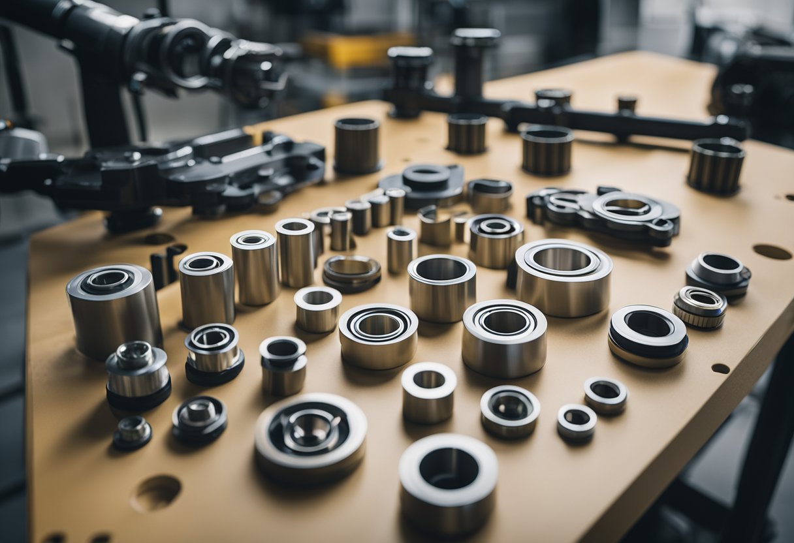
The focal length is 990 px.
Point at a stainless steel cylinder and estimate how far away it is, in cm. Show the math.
Location: (113, 309)
Endpoints: (74, 326), (154, 290)
Apparent size = √((154 − 74)² + (326 − 290)²) = 88 px
True size ≈ 5.4 cm
Depth = focal length × true size ÷ apparent size = 990 × 5.4 ÷ 88 = 60.8 cm
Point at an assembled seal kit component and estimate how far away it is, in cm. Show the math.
Location: (311, 439)
Endpoints: (254, 448), (366, 429)
Apparent size = √((366 − 254)² + (448 − 429)²) = 114 px
True size ≈ 6.1 cm
Depth = focal length × true size ÷ apparent size = 990 × 6.1 ÷ 114 = 53.0 cm
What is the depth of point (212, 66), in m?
0.85
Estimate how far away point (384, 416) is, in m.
0.57
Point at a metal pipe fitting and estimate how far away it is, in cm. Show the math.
Location: (563, 277)
Endpoints: (518, 267), (609, 288)
Apparent size = √((609 − 518)² + (288 − 267)²) = 93 px
True size ≈ 6.3 cm
Depth = focal length × true size ÷ apparent size = 990 × 6.3 ÷ 93 = 67.1 cm
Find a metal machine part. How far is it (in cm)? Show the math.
Location: (607, 213)
Endpoints: (526, 201), (677, 224)
Apparent size = √((677 − 526)² + (224 − 201)²) = 153 px
True size ≈ 12.1 cm
Depth = focal length × true size ÷ apparent size = 990 × 12.1 ÷ 153 = 78.3 cm
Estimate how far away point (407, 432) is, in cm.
55.8
